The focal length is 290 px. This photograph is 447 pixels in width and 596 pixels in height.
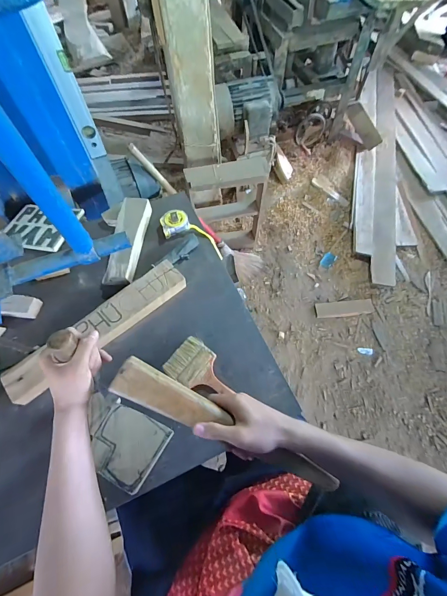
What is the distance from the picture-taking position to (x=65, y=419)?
1.255ft

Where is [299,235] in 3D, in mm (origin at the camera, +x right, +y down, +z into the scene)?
(456, -374, 1724)

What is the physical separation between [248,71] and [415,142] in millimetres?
1379

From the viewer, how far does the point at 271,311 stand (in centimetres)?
147.0

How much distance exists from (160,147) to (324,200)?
127.0cm

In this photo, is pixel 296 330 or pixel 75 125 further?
pixel 296 330

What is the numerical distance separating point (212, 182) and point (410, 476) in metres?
1.09

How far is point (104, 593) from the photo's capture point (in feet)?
1.12

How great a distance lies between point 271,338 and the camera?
1.41 meters

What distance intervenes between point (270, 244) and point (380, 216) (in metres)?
0.67

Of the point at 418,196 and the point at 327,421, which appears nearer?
the point at 327,421

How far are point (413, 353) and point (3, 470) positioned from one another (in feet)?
5.09

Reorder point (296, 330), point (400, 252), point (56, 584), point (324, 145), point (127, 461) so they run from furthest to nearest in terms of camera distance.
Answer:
point (324, 145) > point (400, 252) > point (296, 330) > point (127, 461) > point (56, 584)

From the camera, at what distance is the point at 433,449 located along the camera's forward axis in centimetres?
116.0

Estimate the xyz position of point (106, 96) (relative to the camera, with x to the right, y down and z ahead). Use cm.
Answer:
(-83.7, -144.3, 206.1)

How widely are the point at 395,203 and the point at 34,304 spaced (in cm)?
193.5

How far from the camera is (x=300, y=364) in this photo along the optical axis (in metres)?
1.35

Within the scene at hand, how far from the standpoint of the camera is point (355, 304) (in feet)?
4.93

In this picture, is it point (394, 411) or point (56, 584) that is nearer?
point (56, 584)

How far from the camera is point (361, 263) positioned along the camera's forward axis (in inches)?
64.30

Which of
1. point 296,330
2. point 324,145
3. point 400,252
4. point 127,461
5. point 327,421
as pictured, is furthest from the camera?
point 324,145

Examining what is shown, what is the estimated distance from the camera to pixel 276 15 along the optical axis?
1.35 meters

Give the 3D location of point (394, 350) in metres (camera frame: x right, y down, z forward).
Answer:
(0.824, 0.252, 1.384)
